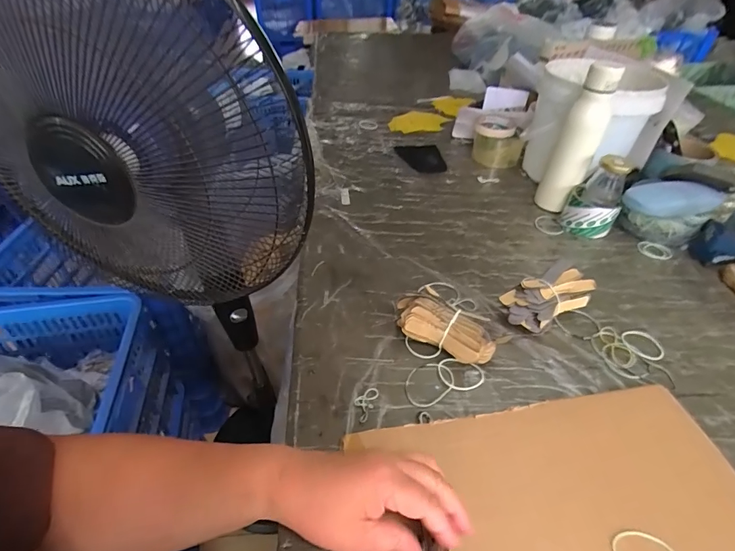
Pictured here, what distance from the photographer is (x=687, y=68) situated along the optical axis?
1754mm

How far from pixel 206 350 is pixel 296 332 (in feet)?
1.920

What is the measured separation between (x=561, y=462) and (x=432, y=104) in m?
0.990

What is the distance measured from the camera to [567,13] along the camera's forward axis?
1677 mm

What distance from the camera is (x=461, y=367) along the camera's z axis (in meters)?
0.468

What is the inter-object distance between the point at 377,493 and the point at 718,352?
0.490 metres

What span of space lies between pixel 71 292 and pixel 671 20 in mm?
2399

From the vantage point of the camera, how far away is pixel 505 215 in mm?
719

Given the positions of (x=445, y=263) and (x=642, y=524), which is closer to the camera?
(x=642, y=524)

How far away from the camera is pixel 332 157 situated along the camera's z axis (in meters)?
0.860

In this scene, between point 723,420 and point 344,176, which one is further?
point 344,176

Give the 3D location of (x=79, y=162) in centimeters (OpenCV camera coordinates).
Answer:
(-26.6, -10.5, 36.7)

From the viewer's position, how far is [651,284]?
60.1 cm

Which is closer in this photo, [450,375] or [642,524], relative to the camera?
[642,524]

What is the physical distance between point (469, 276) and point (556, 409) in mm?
227

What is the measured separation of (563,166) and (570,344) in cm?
33.8

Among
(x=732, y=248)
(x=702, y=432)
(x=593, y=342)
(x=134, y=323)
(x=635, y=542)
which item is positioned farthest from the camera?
(x=134, y=323)

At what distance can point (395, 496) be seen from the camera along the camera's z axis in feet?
0.919

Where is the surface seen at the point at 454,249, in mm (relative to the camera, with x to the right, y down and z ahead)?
(139, -41, 634)

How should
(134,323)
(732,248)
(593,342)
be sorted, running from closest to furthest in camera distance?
(593,342) < (732,248) < (134,323)

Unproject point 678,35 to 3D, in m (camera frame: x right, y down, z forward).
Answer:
(1.342, -1.033, 1.711)

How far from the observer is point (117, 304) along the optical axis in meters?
0.769

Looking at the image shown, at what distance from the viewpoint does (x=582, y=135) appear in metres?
0.639
